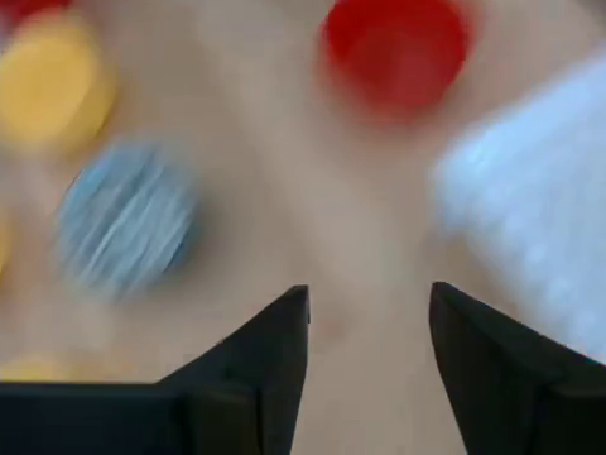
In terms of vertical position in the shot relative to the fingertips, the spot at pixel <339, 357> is further down.
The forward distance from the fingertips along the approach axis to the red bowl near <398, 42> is 0.285 metres.
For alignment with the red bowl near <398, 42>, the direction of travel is right.
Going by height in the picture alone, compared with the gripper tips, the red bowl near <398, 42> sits higher.
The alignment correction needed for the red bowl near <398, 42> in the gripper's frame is 0.050 metres right and 0.083 metres up.
